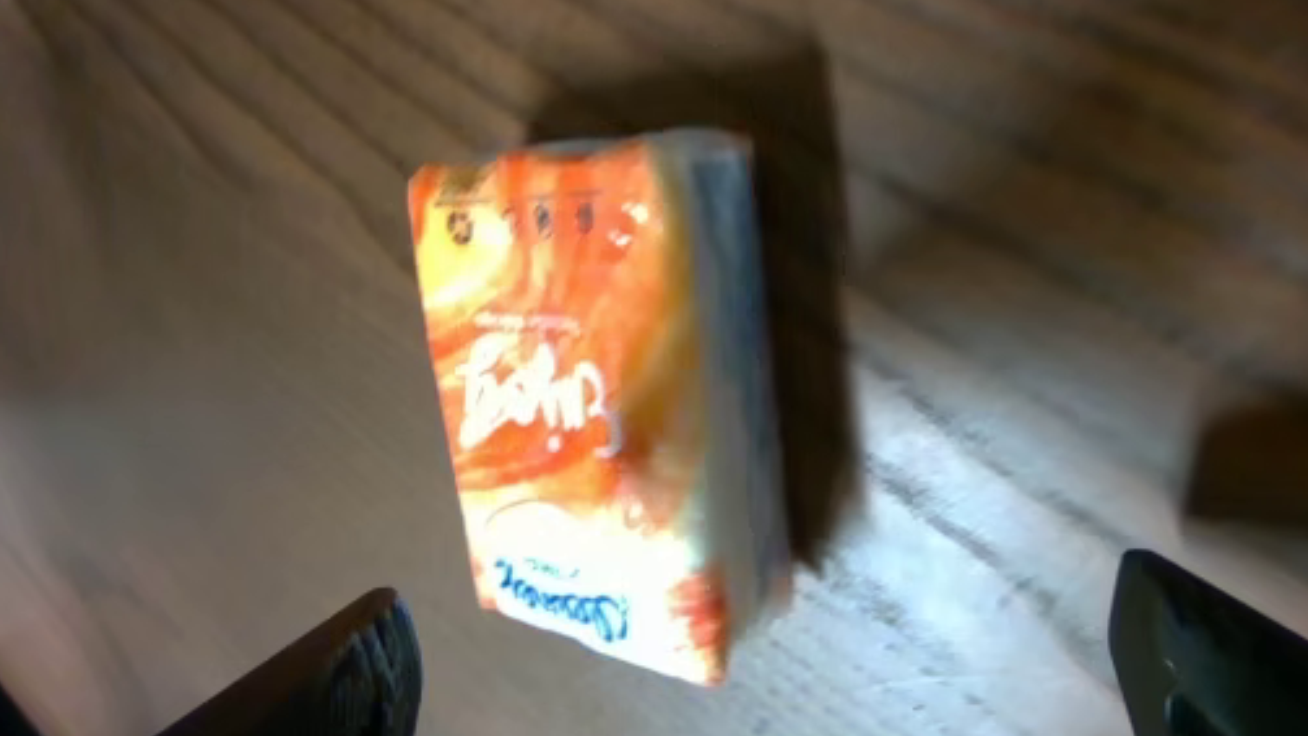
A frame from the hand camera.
the orange box near column 586, row 237 tip-to-tip length (m) ... 0.07
breadth of the orange box near column 586, row 237 (m) ... 0.05
the orange box near column 586, row 237 z-depth (m) ... 0.10
